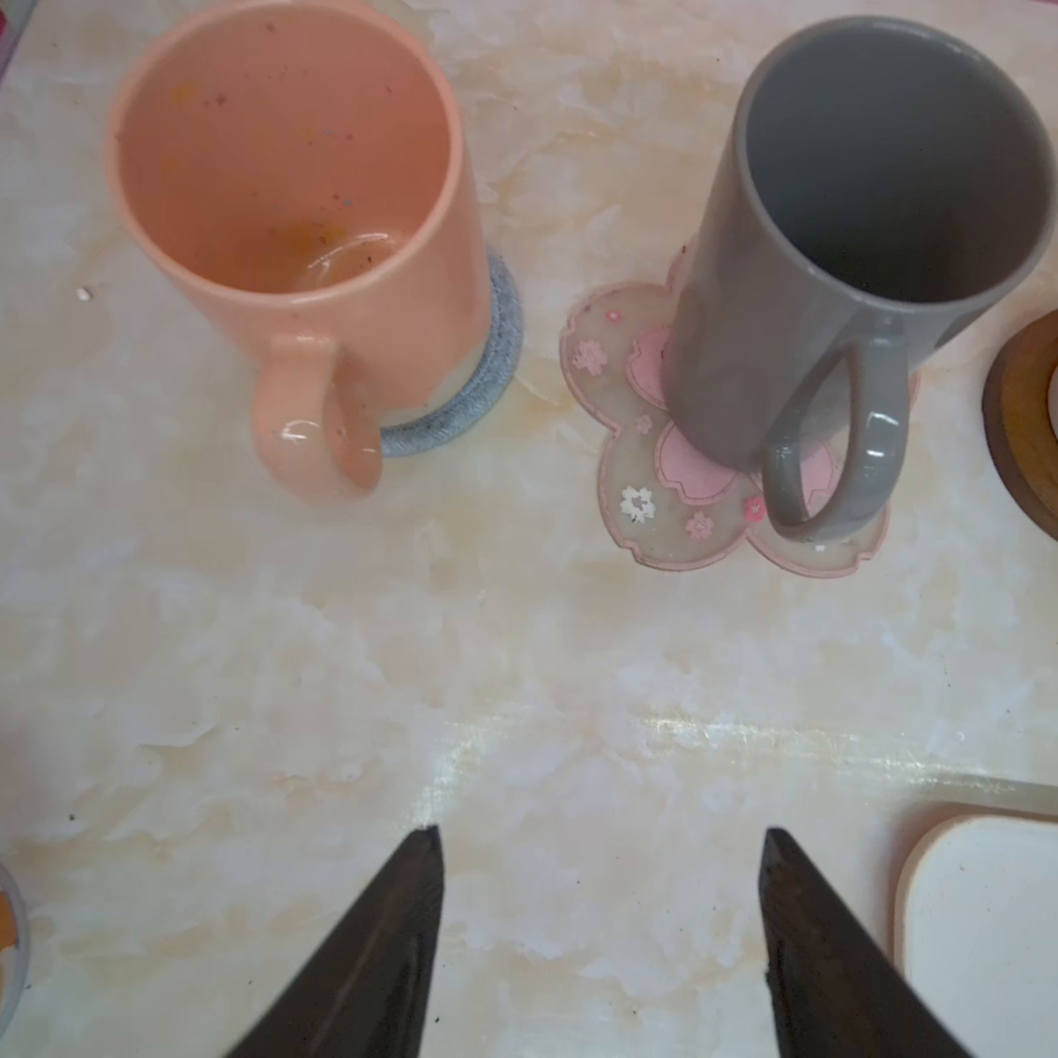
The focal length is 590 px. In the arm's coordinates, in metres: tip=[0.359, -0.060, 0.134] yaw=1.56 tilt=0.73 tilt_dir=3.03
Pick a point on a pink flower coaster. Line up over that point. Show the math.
Pink flower coaster: pixel (626, 476)
Spot straight below the gripper: (571, 758)
Offset right in the image ≈ 0.021 m
Offset up in the image ≈ 0.100 m
Image right, in the arm's axes = (cos(yaw), sin(yaw)) = (cos(1.56), sin(1.56)) = (0.011, 1.000)
Image up, in the arm's axes = (-sin(yaw), cos(yaw)) = (-1.000, 0.011)
Move = offset right × image right + offset up × image up = 0.021 × (0.011, 1.000) + 0.100 × (-1.000, 0.011) = (-0.100, 0.022) m
New position = tip + move = (0.359, -0.060) + (-0.100, 0.022) = (0.259, -0.038) m
Distance to move = √((-0.100)² + 0.022²) = 0.102 m
Lined up before the move (within 0.02 m)? 0.102 ≥ 0.02, so no
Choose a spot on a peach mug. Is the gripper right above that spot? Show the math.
Peach mug: pixel (287, 212)
Spot straight below the gripper: (571, 758)
Offset right in the image ≈ -0.104 m
Offset up in the image ≈ 0.179 m
Image right, in the arm's axes = (cos(yaw), sin(yaw)) = (cos(1.56), sin(1.56)) = (0.011, 1.000)
Image up, in the arm's axes = (-sin(yaw), cos(yaw)) = (-1.000, 0.011)
Move = offset right × image right + offset up × image up = -0.104 × (0.011, 1.000) + 0.179 × (-1.000, 0.011) = (-0.180, -0.102) m
New position = tip + move = (0.359, -0.060) + (-0.180, -0.102) = (0.179, -0.162) m
Distance to move = √((-0.180)² + (-0.102)²) = 0.207 m
Lined up (within 0.02 m)? 0.207 ≥ 0.02, so no
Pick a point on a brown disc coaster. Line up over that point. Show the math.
Brown disc coaster: pixel (1047, 476)
Spot straight below the gripper: (571, 758)
Offset right in the image ≈ 0.194 m
Offset up in the image ≈ 0.099 m
Image right, in the arm's axes = (cos(yaw), sin(yaw)) = (cos(1.56), sin(1.56)) = (0.011, 1.000)
Image up, in the arm's axes = (-sin(yaw), cos(yaw)) = (-1.000, 0.011)
Move = offset right × image right + offset up × image up = 0.194 × (0.011, 1.000) + 0.099 × (-1.000, 0.011) = (-0.097, 0.195) m
New position = tip + move = (0.359, -0.060) + (-0.097, 0.195) = (0.262, 0.135) m
Distance to move = √((-0.097)² + 0.195²) = 0.218 m
Lined up before the move (within 0.02 m)? 0.218 ≥ 0.02, so no
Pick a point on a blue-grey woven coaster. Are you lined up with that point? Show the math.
Blue-grey woven coaster: pixel (488, 384)
Spot straight below the gripper: (571, 758)
Offset right in the image ≈ -0.034 m
Offset up in the image ≈ 0.135 m
Image right, in the arm's axes = (cos(yaw), sin(yaw)) = (cos(1.56), sin(1.56)) = (0.011, 1.000)
Image up, in the arm's axes = (-sin(yaw), cos(yaw)) = (-1.000, 0.011)
Move = offset right × image right + offset up × image up = -0.034 × (0.011, 1.000) + 0.135 × (-1.000, 0.011) = (-0.135, -0.033) m
New position = tip + move = (0.359, -0.060) + (-0.135, -0.033) = (0.224, -0.093) m
Distance to move = √((-0.135)² + (-0.033)²) = 0.139 m
Lined up (within 0.02 m)? 0.139 ≥ 0.02, so no
